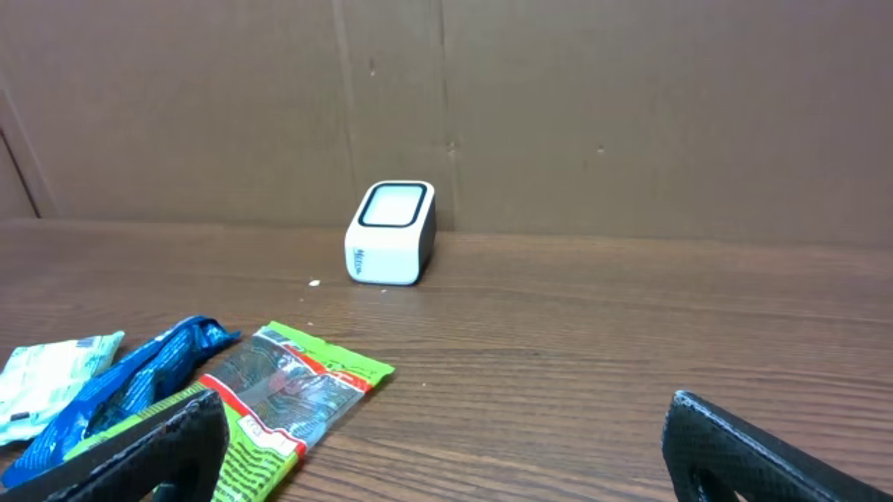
Which side of the fingers is the green packet located at (293, 378) on, and how far over, in millimetres? Positive means right.
-121

Estimate how much forward motion is left before the fingertips draw level with the green packet located at (293, 378). Report lengths in millimetres.
215

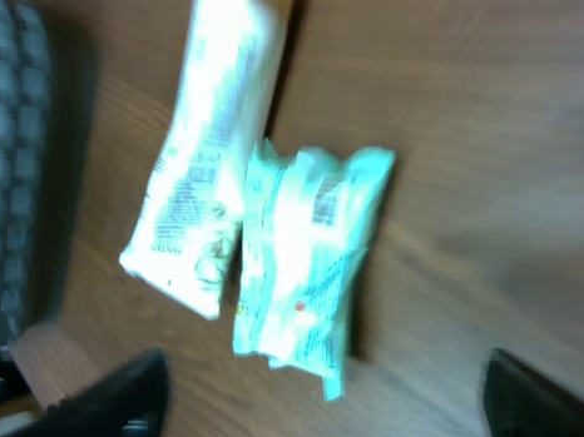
Which side of the fingers is the crinkled packet located at (312, 194) on, and how far over, in millimetres? Positive means right.
-6

Estimate how much forward motion is left before the fingertips draw level with the crinkled packet located at (312, 194). Report lengths in millimetres.
113

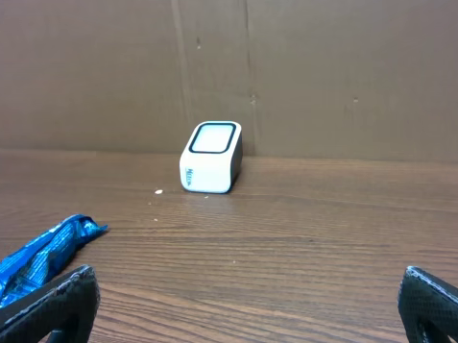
Which side of the fingers is the blue packet located at (33, 265) on, and how far over, in millimetres? Count right as positive.
-238

Estimate how much forward motion is left before the fingertips draw level with the blue packet located at (33, 265). Report lengths in millimetres.
193

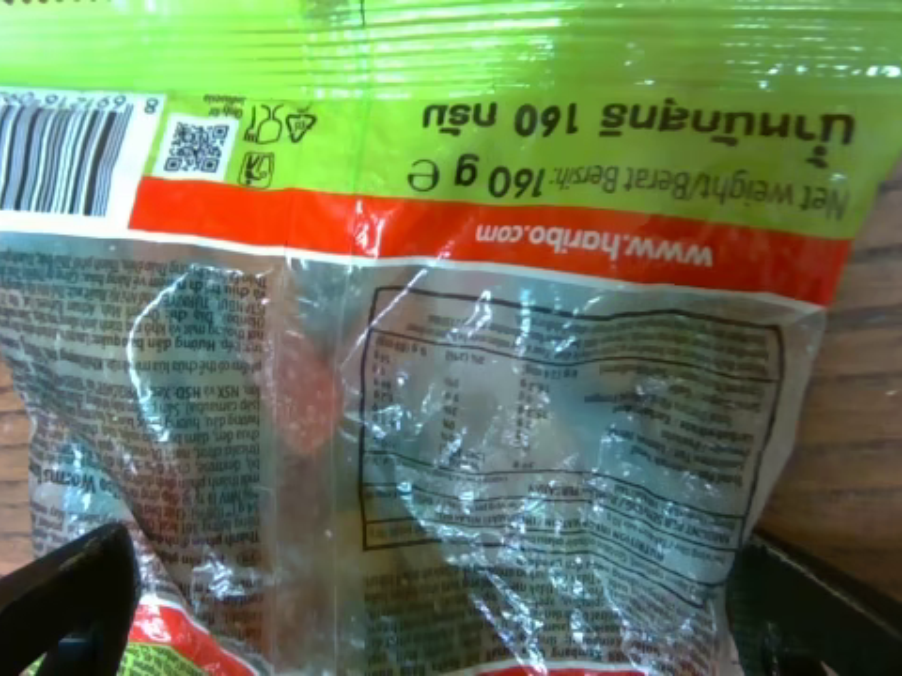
Which side of the fingers is the green plastic packet located at (403, 250) on, and how far over, in millimetres? Use signs: + is right.
-3

Estimate how much forward motion is left before the fingertips draw level with the green plastic packet located at (403, 250). Report lengths in millimetres.
8

